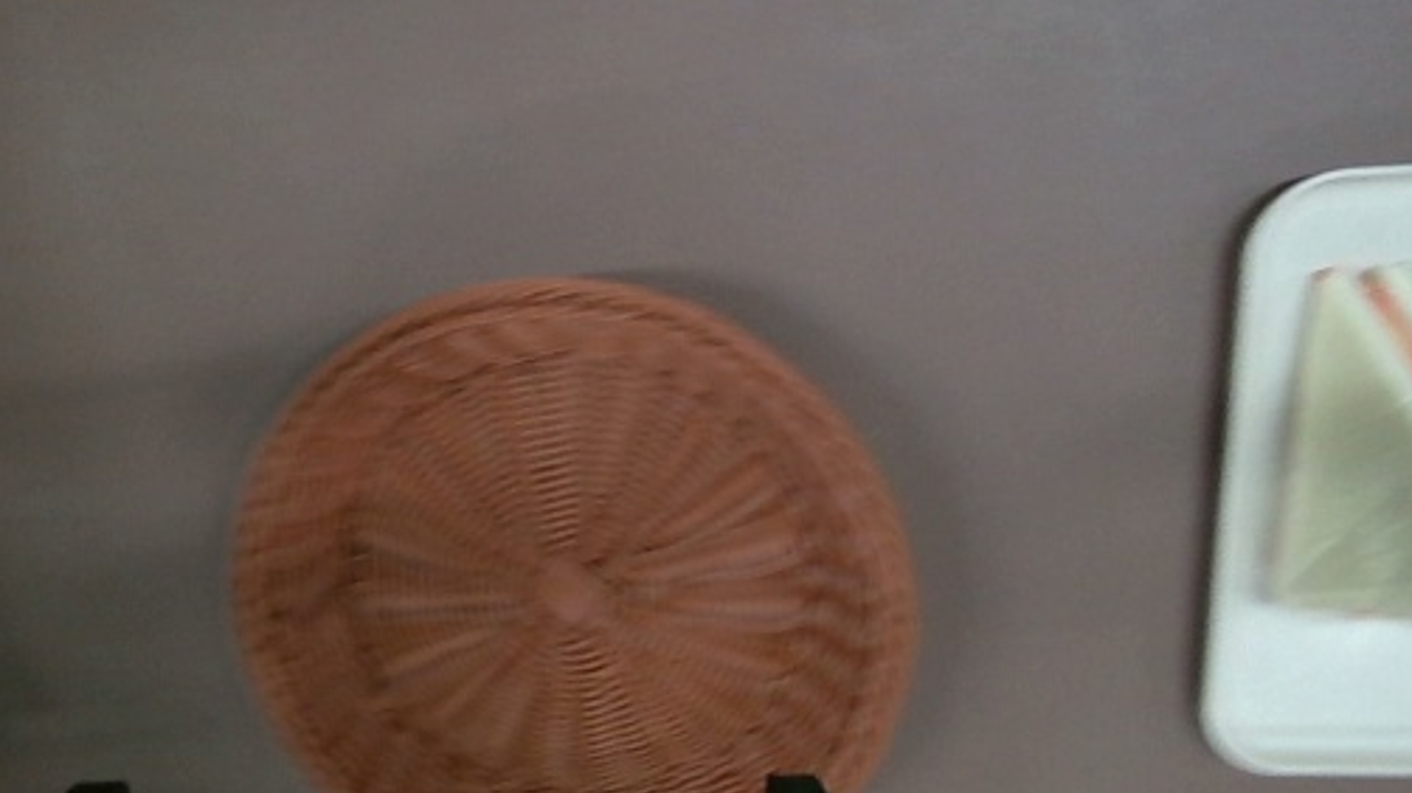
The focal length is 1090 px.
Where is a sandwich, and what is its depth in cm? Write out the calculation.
Position in the image: (1376, 451)
Edges: (1372, 268), (1372, 617)
Size in the image = 617 - 268 = 349 px
True size: about 15.3 cm
Distance = focal length * true size / size in the image = 1090 * 15.3 / 349 = 47.8 cm
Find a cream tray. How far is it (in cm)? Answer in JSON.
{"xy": [1343, 712], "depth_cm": 48.7}
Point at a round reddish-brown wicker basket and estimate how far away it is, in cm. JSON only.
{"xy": [572, 591], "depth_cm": 51.3}
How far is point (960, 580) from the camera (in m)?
0.497
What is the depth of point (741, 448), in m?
0.478
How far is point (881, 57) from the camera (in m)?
0.443
